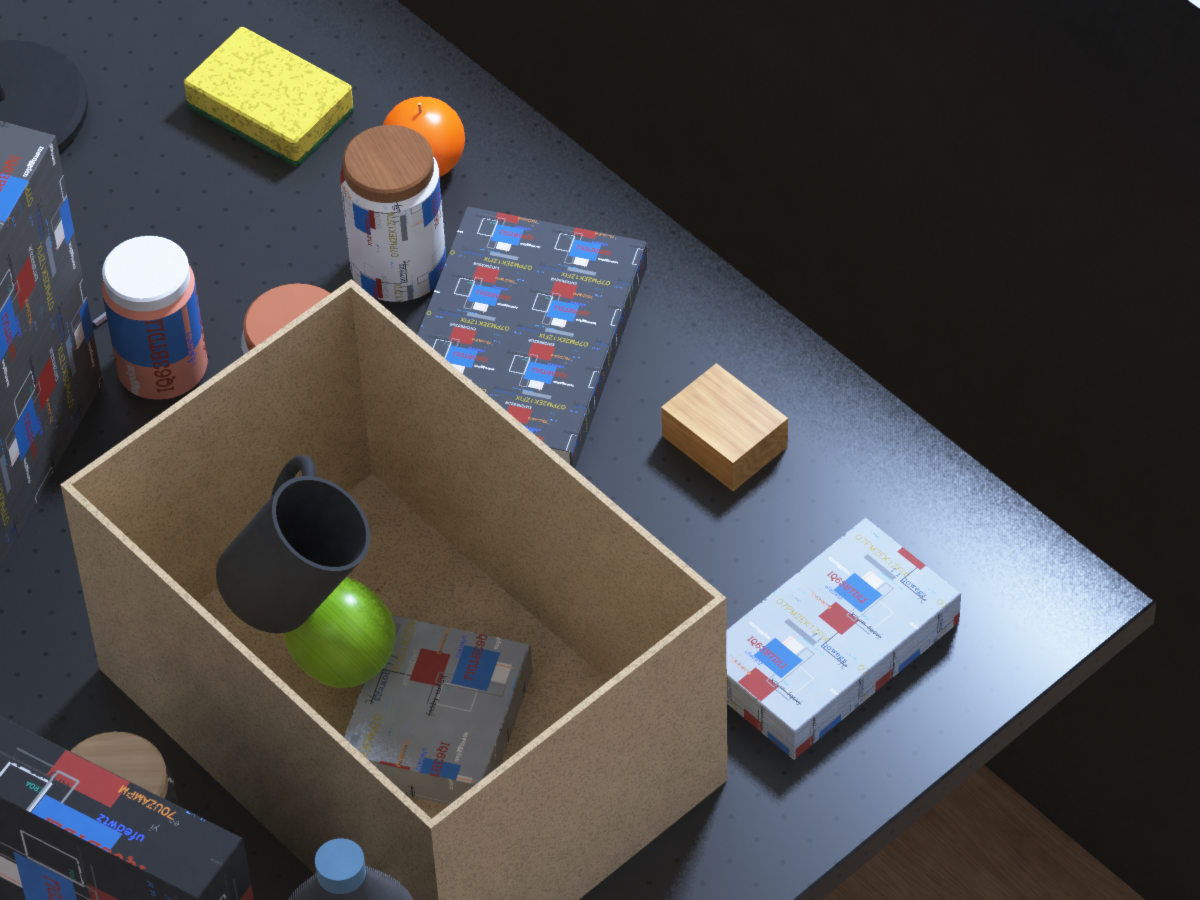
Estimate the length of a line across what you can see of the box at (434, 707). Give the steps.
Real span ≈ 11.0 cm
Edges: (364, 684), (510, 734)
Span in the image = √((510 − 364)² + (734 − 684)²) = 154 px
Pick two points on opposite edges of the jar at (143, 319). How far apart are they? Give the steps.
Real span ≈ 6.8 cm
Edges: (108, 326), (199, 309)
Span in the image = √((199 − 108)² + (326 − 309)²) = 93 px
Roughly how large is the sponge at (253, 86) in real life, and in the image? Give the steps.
Real span ≈ 11.9 cm
Edges: (205, 60), (333, 131)
Span in the image = √((333 − 205)² + (131 − 60)²) = 146 px
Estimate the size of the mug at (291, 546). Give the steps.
Real span ≈ 11.3 cm
Edges: (232, 611), (344, 490)
Span in the image = √((344 − 232)² + (611 − 490)²) = 165 px
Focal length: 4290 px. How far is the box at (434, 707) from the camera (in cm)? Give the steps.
Distance from the camera = focal length × real span ÷ span in the image = 4290 × 11.0 ÷ 154 = 306.4 cm
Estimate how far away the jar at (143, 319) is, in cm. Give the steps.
Distance from the camera = focal length × real span ÷ span in the image = 4290 × 6.8 ÷ 93 = 313.7 cm
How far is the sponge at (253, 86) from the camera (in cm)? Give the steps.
Distance from the camera = focal length × real span ÷ span in the image = 4290 × 11.9 ÷ 146 = 349.7 cm
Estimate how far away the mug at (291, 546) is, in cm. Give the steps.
Distance from the camera = focal length × real span ÷ span in the image = 4290 × 11.3 ÷ 165 = 293.8 cm
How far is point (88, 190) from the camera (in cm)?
335.7
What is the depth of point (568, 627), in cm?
305.6
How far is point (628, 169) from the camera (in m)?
3.796
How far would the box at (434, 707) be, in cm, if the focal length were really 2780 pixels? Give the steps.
Distance from the camera = focal length × real span ÷ span in the image = 2780 × 11.0 ÷ 154 = 198.6 cm
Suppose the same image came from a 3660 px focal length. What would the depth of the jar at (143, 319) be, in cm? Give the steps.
Distance from the camera = focal length × real span ÷ span in the image = 3660 × 6.8 ÷ 93 = 267.6 cm
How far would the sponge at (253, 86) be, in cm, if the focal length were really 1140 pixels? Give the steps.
Distance from the camera = focal length × real span ÷ span in the image = 1140 × 11.9 ÷ 146 = 92.9 cm
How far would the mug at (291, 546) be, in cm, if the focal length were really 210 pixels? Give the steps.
Distance from the camera = focal length × real span ÷ span in the image = 210 × 11.3 ÷ 165 = 14.4 cm
